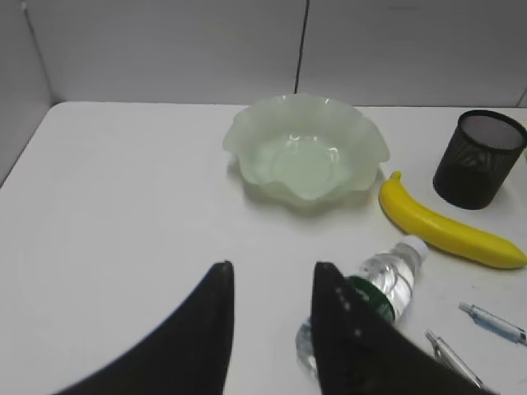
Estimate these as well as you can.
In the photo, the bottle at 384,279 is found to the right of the gripper.
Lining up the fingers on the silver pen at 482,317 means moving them 8.5 inches to the right and 7.9 inches down.
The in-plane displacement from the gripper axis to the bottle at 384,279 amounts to 4.4 inches to the right and 5.9 inches down.
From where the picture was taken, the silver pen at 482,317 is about 16.2 inches away.
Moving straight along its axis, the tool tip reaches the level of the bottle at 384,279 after 8.8 inches.
